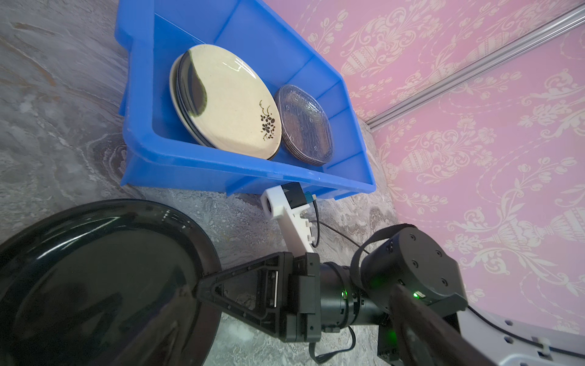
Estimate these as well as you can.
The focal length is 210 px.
Work out how far the gripper fingertips are from the black plate seen at (102, 271). Distance from the fingertips to the black plate seen at (102, 271): 14.8 centimetres.
how far ahead along the gripper direction is the blue plastic bin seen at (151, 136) The along-axis distance from the fingertips to the blue plastic bin works out to 5.5 centimetres.
Work out how much the end effector should move sideways and vertically to point at the blue plastic bin. For the TCP to aim directly at the blue plastic bin, the required in-plane correction is 8.1 centimetres to the left and 5.5 centimetres up.
